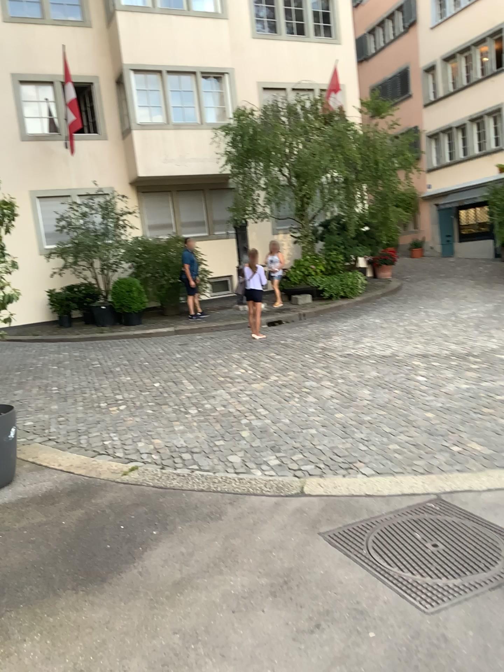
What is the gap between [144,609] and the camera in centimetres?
240

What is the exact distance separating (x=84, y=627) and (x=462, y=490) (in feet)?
7.59

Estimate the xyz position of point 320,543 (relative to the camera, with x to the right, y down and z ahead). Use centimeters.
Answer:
(35, 108, 289)

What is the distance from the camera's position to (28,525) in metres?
3.34

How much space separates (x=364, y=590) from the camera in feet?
7.98

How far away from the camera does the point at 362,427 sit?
4.76 meters

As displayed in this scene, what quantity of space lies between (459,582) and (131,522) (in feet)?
6.00

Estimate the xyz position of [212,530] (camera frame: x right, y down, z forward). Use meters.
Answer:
(-0.23, 1.10, 3.12)

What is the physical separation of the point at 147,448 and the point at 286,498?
5.05 feet

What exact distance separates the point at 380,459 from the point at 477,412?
130 cm

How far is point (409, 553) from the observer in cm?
272

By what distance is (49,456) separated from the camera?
4.53 metres

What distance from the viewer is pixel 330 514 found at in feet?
10.6

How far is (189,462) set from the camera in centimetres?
428

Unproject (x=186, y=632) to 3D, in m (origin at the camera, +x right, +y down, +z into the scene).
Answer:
(-0.27, 1.19, 2.22)

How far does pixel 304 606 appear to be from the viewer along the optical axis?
7.66 feet
